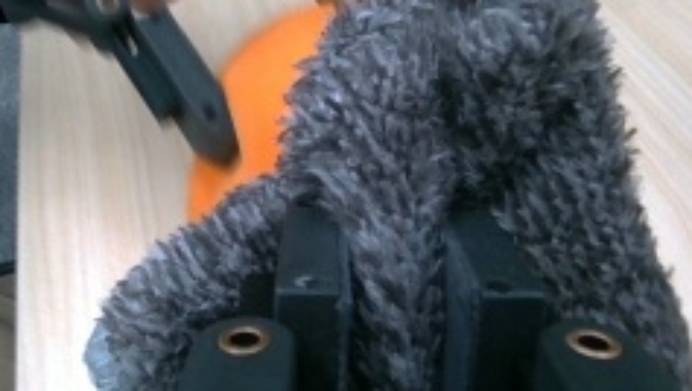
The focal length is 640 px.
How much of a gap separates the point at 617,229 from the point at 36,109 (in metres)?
0.31

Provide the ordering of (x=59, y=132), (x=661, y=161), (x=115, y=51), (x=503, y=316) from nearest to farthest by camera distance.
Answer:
(x=503, y=316) → (x=115, y=51) → (x=661, y=161) → (x=59, y=132)

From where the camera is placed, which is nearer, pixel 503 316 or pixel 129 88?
pixel 503 316

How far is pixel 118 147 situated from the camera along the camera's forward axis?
305mm

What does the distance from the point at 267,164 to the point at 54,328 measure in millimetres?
149

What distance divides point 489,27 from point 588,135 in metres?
0.02

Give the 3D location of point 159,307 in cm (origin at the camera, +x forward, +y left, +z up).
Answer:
(8.4, 2.5, -1.5)

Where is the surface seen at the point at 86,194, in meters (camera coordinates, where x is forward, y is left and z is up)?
(0.287, 0.120, 0.001)

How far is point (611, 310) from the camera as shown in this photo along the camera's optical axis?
94mm

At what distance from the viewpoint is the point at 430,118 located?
0.08 metres

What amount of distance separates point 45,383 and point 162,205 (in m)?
0.09

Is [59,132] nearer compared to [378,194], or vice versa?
[378,194]

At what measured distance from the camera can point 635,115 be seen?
297mm

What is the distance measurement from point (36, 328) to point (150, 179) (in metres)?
0.08

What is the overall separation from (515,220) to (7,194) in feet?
4.34

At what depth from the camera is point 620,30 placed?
1.111 feet

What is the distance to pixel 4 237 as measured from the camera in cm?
114.8

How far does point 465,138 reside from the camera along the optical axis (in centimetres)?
8.3

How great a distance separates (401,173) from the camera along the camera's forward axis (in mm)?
80

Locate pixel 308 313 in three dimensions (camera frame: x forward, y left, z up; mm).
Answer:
(70, 4, -13)

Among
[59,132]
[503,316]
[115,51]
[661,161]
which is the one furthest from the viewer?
[59,132]

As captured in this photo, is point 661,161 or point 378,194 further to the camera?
point 661,161

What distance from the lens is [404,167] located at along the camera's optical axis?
0.08 metres
